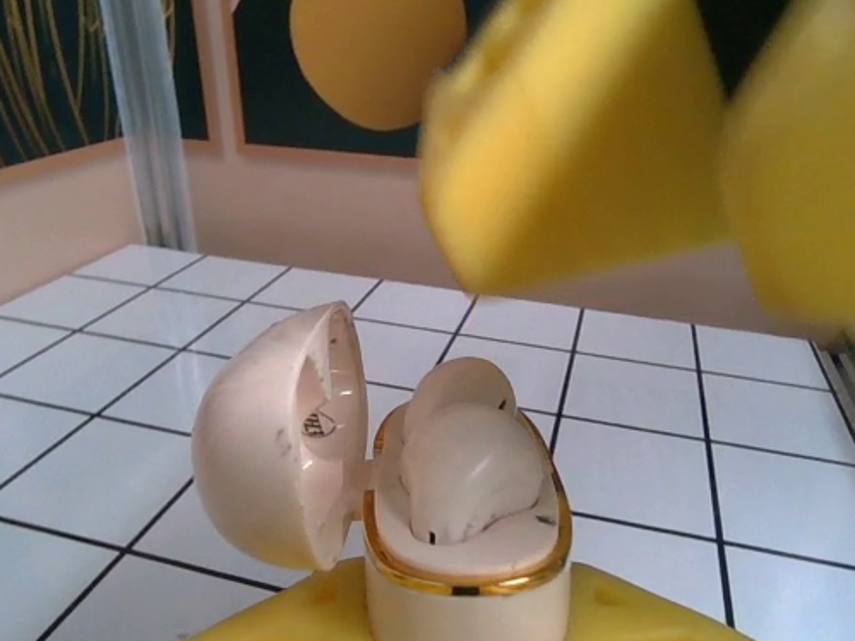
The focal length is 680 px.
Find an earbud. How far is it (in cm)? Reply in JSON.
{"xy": [473, 470], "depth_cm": 6.7}
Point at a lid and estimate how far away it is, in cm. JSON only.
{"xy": [283, 415], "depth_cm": 6.2}
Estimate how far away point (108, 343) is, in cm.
54.3
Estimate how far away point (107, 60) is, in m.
0.681
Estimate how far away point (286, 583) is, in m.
0.332
